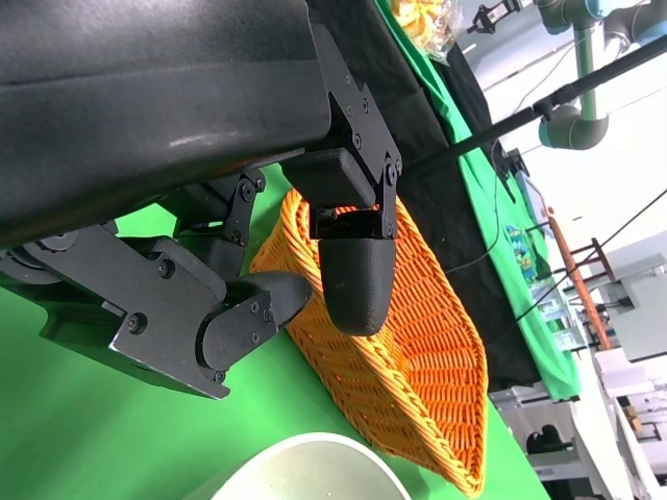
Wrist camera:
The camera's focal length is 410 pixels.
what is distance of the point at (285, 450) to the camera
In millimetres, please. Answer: around 216 millimetres
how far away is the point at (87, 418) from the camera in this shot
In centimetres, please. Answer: around 20.4 centimetres
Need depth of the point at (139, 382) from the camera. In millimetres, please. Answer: around 232 millimetres
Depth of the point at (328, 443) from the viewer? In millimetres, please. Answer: around 230 millimetres
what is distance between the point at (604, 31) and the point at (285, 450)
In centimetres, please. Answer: around 163.6 centimetres
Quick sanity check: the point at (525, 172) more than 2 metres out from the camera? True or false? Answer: false
